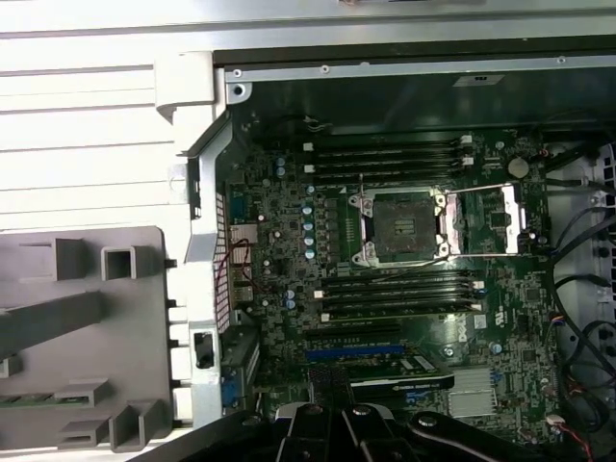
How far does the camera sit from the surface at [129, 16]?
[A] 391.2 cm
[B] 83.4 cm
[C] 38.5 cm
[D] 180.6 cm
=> [C] 38.5 cm
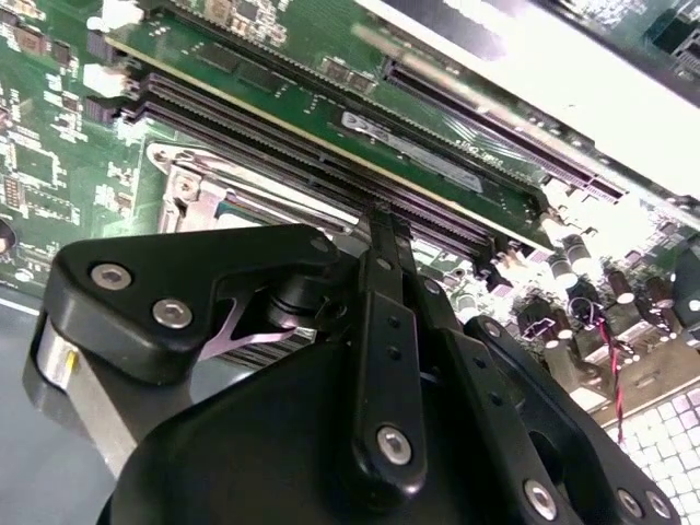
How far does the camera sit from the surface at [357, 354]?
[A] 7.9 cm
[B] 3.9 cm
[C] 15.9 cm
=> [A] 7.9 cm
